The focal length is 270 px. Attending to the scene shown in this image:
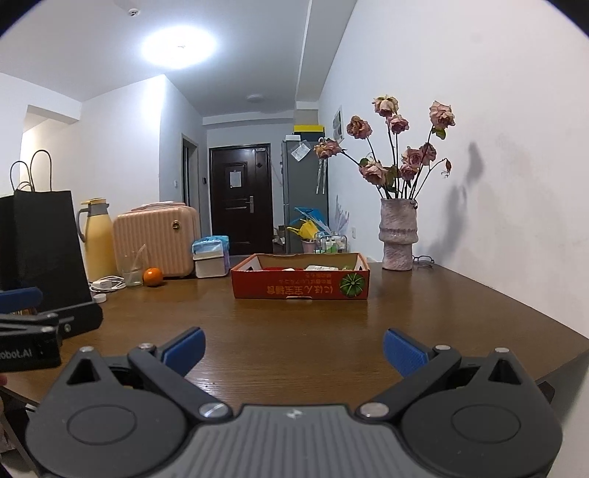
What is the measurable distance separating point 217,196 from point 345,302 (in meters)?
4.858

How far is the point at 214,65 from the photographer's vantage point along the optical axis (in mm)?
2535

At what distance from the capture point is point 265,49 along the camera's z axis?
2288 millimetres

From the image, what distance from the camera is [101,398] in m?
0.049

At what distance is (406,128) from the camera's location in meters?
0.653

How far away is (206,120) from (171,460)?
540.8 centimetres

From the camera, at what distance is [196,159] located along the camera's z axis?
13.752 feet

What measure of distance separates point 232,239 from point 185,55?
351.3 centimetres

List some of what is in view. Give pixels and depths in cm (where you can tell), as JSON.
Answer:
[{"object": "shallow red cardboard box", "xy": [299, 287], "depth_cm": 63.2}, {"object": "yellow flask", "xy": [97, 242], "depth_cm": 79.6}, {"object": "tissue box", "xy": [210, 257], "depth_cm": 83.8}, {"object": "brown wooden table", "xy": [294, 330], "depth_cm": 48.4}, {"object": "glass", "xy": [131, 270]}]

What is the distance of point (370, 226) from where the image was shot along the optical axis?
1.822 meters

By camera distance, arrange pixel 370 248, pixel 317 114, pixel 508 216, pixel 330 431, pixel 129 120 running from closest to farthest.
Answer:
pixel 330 431
pixel 508 216
pixel 370 248
pixel 129 120
pixel 317 114

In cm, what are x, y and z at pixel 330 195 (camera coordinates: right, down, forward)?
(41.2, -85.0, 320.3)

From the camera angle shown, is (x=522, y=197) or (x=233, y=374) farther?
(x=522, y=197)

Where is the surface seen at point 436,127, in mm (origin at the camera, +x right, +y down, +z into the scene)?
(402, -396, 638)

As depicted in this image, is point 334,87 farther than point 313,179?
No

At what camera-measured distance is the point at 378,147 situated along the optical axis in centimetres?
149.2

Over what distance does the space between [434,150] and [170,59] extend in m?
3.020

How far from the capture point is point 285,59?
254.8cm
